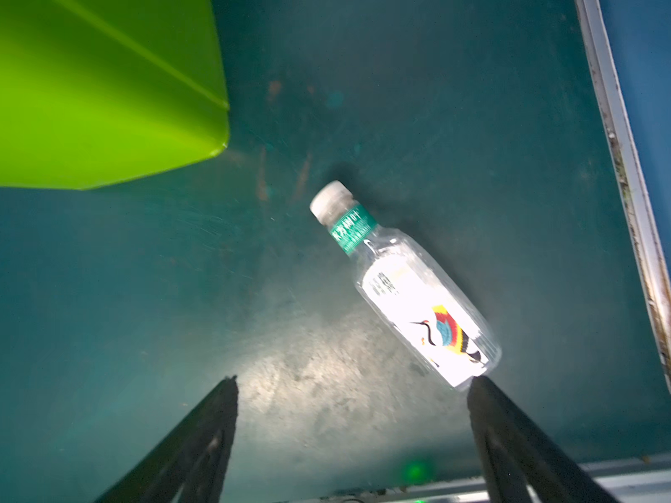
how far away is the spot at [193, 321] from the camera in this shot
Answer:
34.4 cm
which one is more distant the spot at [611, 75] or the spot at [261, 469]
Answer:
the spot at [261, 469]
Distance of the spot at [406, 433] relative to the spot at [611, 75]?
Answer:
37.7 cm
Tell me how far into the scene the spot at [329, 204] sits, measured from the camera.
Answer:
26.0 cm
The spot at [173, 221] to the spot at [329, 204], how far?
Answer:
19.7 cm
Estimate the camera's range to the spot at [406, 433].
Answer:
30.9 cm
